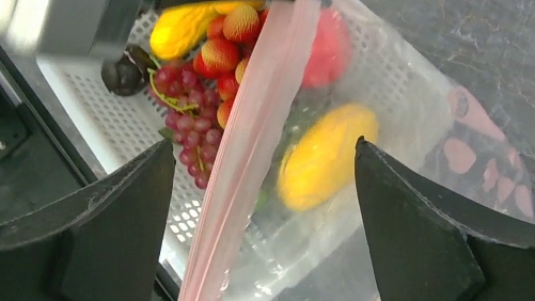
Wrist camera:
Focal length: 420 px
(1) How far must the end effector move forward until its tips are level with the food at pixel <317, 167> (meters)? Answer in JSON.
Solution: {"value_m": 0.110}
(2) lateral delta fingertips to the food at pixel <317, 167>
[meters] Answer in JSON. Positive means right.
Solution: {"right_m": 0.046}
